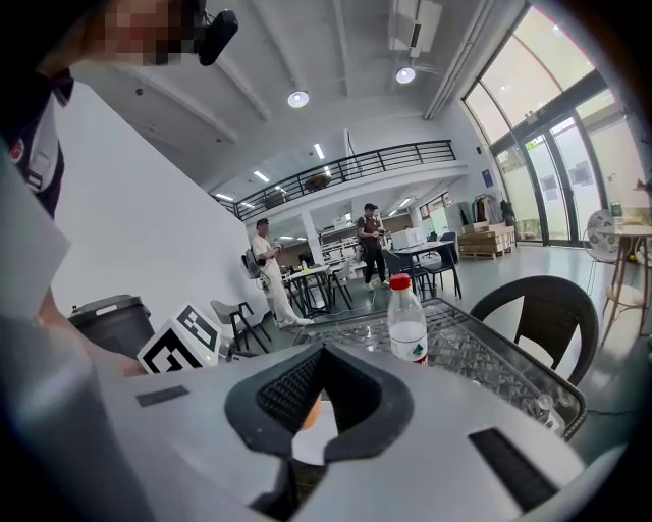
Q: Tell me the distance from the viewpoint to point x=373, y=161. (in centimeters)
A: 395.1
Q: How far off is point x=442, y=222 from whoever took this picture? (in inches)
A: 195.6
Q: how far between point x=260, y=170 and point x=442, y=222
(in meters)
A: 7.442
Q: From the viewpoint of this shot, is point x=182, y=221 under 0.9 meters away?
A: No.
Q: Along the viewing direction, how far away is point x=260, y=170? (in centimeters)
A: 538.0
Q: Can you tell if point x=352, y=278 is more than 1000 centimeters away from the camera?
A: No.
